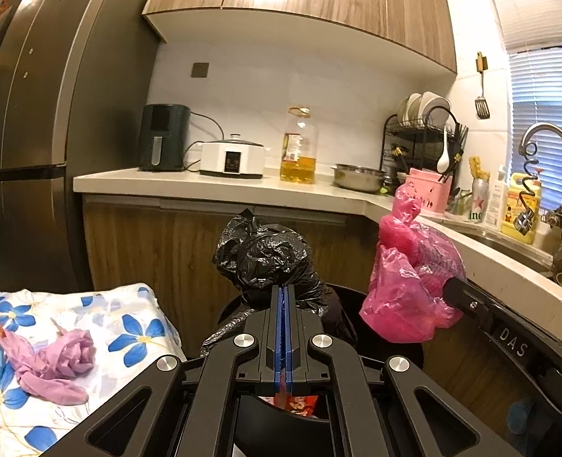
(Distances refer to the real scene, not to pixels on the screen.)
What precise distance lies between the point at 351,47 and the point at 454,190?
0.848 metres

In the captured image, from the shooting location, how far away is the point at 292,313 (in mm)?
98

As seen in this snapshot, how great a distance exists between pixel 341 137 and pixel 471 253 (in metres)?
1.073

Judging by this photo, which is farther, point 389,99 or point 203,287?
point 389,99

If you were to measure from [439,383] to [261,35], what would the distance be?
1457 mm

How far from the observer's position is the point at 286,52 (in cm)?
108.3

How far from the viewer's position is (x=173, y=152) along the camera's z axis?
948 millimetres

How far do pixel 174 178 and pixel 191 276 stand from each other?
0.324 metres

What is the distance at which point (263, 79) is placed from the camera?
1.116 meters

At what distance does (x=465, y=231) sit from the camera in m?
0.648

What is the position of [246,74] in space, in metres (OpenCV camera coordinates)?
(-0.179, -0.803, 1.098)

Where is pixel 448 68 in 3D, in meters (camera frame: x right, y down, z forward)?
(0.848, -0.817, 0.833)

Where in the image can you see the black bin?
[286, 443]

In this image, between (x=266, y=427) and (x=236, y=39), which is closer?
(x=266, y=427)

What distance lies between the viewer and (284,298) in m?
0.111

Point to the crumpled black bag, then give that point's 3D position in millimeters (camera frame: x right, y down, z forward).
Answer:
(269, 257), at (-6, 15, 128)

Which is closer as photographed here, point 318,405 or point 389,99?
point 318,405

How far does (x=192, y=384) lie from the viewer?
0.064 meters

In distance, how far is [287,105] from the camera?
1.166m
